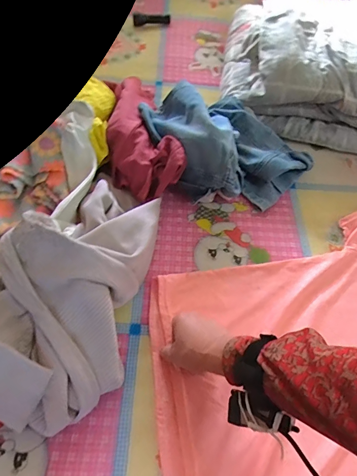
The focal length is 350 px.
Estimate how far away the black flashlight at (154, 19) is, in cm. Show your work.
Edge pixels: (132, 20), (170, 20)
Physical size ≈ 11.7 cm
Size in pixels = 170 - 132 = 38 px
Distance from the camera = focal length · physical size / size in pixels = 350 · 11.7 / 38 = 107.8 cm
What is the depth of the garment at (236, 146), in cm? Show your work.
Edge pixels: (139, 103), (272, 206)
Physical size ≈ 35.3 cm
Size in pixels = √((272 - 139)² + (206 - 103)²) = 168 px
Distance from the camera = focal length · physical size / size in pixels = 350 · 35.3 / 168 = 73.5 cm
